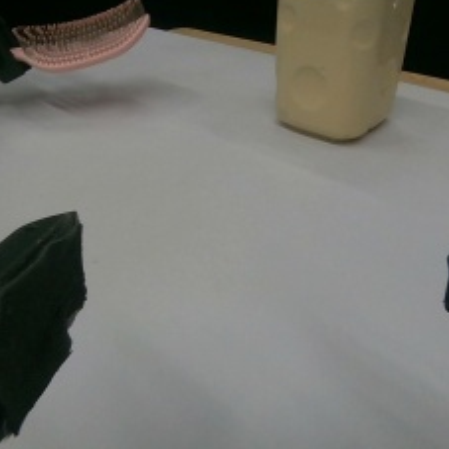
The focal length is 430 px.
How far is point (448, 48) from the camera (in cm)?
164.6
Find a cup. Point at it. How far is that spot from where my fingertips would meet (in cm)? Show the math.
Where the fingertips would meet: pixel (254, 236), depth ~ 11.2 cm
Cup: pixel (341, 56), depth ~ 29.8 cm
Forward = object depth - fingertip depth = 29.8 - 11.2 = 18.6 cm
Right of the fingertips ~ 7.5 cm
Down from the fingertips ~ -11.4 cm
Total distance = sqrt(forward**2 + right**2 + down**2) = sqrt(18.6**2 + 7.5**2 + (-11.4)**2) = 23.1 cm
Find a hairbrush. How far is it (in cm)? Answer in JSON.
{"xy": [70, 34], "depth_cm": 39.0}
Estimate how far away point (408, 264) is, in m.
0.226
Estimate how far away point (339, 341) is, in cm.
18.9
